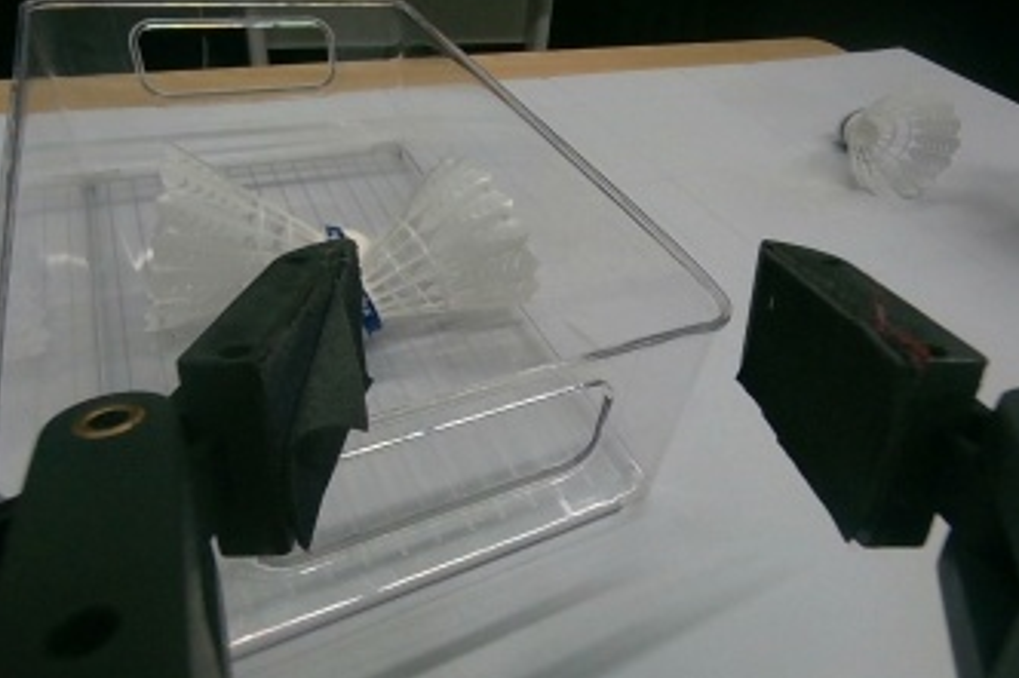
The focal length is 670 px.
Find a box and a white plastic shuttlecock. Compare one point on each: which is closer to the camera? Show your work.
Box: at (526, 397), depth: about 14.5 cm
White plastic shuttlecock: at (900, 133), depth: about 41.1 cm
Depths: 14.5 < 41.1
Closer: box
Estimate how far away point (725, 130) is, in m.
0.450
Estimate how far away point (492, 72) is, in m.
0.524
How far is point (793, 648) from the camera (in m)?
0.183
